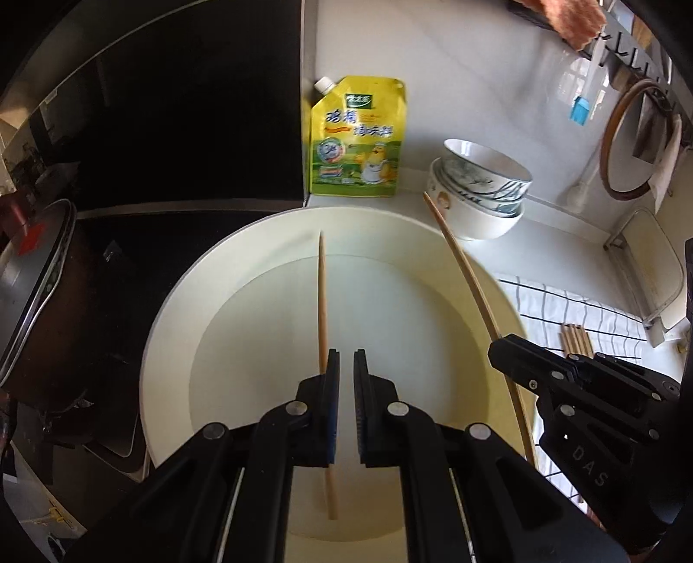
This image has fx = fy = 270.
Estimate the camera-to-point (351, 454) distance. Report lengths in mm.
172 mm.
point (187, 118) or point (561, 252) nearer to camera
Point (187, 118).
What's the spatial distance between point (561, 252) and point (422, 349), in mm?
371 mm.
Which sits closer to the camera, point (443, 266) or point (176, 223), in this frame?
Point (443, 266).
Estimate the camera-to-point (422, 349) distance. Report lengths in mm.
223 mm.
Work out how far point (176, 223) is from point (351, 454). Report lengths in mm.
367 mm.
